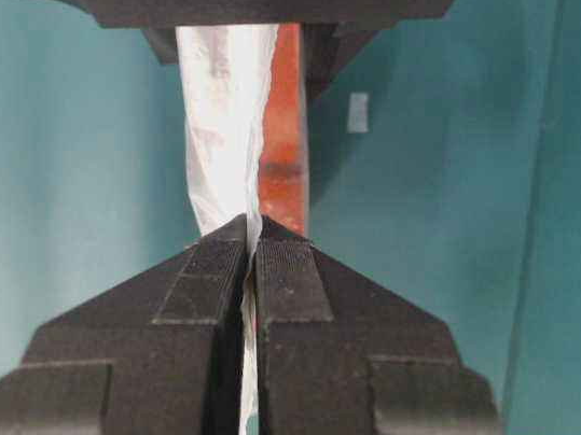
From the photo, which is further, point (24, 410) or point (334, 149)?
point (334, 149)

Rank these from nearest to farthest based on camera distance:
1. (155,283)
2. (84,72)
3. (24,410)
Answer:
(24,410) → (155,283) → (84,72)

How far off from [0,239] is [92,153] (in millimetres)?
69

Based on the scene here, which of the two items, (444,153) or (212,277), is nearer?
(212,277)

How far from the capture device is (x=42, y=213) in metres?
0.35

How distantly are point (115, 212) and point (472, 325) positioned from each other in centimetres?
19.6

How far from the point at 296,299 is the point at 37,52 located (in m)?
0.27

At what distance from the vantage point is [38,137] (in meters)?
0.33

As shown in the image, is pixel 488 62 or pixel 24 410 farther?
pixel 488 62

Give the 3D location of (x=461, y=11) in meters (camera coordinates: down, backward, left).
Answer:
(-0.093, -0.317, -0.077)

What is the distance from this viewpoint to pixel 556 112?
33.5 cm

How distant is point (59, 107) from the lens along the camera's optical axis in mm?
328

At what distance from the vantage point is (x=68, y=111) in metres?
0.33

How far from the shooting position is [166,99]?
1.075 feet

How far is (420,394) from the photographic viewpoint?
0.227 ft

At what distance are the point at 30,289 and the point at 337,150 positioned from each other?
0.18 m

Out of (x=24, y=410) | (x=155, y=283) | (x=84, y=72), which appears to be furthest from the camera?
(x=84, y=72)

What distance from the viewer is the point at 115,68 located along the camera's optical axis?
321 mm

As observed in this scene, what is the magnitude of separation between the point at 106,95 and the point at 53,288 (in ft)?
0.36

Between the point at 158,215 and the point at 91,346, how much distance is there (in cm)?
27.9

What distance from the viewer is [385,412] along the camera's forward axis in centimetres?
6.7

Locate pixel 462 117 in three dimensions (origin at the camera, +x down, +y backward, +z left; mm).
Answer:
(-47, -335, -82)

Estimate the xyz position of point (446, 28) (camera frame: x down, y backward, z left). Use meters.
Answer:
(-0.086, -0.319, -0.071)
